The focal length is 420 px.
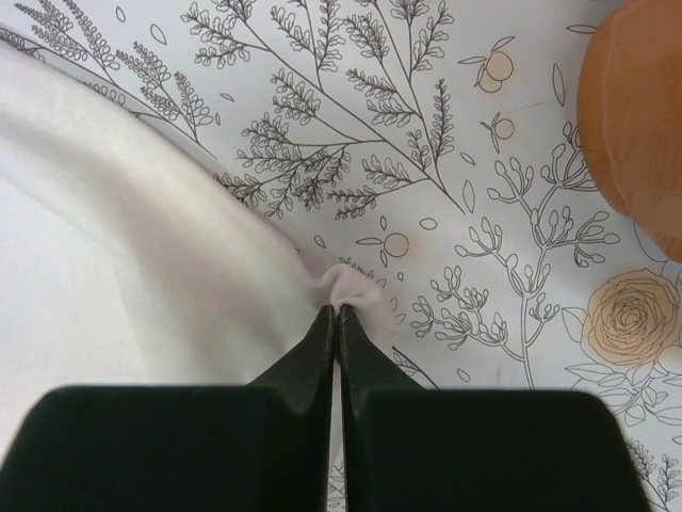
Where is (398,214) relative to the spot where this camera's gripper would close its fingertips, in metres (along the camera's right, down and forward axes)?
(0.022, -0.036, 0.001)

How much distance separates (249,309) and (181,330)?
0.089 ft

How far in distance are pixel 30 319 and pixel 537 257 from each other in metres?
0.19

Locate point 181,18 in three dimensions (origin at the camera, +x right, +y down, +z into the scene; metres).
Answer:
(-0.052, -0.079, 0.136)

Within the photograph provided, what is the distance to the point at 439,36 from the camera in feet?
0.45

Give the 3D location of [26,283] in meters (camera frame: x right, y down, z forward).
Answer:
(-0.117, 0.008, 0.153)

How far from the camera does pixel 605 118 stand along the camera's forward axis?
115 mm

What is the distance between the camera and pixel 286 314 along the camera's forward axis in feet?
0.51

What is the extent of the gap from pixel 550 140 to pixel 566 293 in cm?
5.7

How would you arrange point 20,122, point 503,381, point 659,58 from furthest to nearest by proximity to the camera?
point 503,381 → point 20,122 → point 659,58

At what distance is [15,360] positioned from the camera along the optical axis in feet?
0.52

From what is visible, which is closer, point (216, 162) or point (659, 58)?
point (659, 58)

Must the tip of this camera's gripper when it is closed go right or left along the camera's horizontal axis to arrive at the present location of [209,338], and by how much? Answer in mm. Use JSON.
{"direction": "left", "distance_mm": 48}

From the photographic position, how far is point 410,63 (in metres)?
0.14

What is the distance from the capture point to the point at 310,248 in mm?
152

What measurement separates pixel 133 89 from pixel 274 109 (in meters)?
0.05

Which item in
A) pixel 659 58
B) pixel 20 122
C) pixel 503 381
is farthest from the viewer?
pixel 503 381

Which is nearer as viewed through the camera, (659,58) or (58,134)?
(659,58)

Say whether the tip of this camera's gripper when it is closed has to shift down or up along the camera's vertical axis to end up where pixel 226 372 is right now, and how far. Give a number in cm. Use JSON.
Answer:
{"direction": "down", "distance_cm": 2.4}

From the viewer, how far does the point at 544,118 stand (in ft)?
0.47

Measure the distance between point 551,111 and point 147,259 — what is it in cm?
15.1

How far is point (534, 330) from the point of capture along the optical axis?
16.0cm

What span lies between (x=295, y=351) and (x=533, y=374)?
0.359 ft

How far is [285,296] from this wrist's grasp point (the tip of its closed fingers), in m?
0.02

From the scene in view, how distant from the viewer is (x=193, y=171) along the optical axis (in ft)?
0.47

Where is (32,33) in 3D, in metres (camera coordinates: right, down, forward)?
(-0.101, -0.074, 0.136)

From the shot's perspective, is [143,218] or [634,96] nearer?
[634,96]
